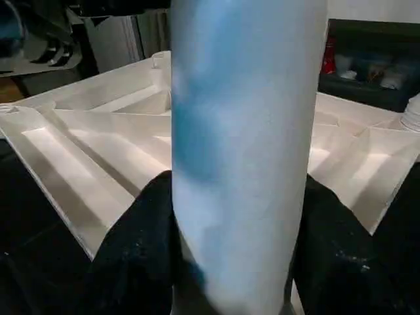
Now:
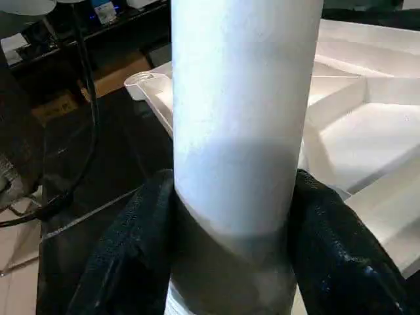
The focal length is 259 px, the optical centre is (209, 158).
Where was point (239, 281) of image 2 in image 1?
out of view
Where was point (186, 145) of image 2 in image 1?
moved
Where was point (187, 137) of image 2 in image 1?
moved
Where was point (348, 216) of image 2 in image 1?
on the gripper
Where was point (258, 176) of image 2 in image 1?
moved
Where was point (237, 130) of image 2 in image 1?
moved
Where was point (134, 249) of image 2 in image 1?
on the gripper
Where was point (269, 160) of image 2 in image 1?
moved
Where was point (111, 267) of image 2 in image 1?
on the gripper
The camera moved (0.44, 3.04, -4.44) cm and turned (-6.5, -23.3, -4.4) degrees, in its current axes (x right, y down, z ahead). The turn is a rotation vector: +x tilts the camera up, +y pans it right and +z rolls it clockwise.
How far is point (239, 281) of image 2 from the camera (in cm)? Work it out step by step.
In image 1: out of view, so can't triangulate
Depth ≈ 8.0 cm
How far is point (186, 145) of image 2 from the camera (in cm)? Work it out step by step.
In image 1: it moved, so can't triangulate
Depth ≈ 7.4 cm
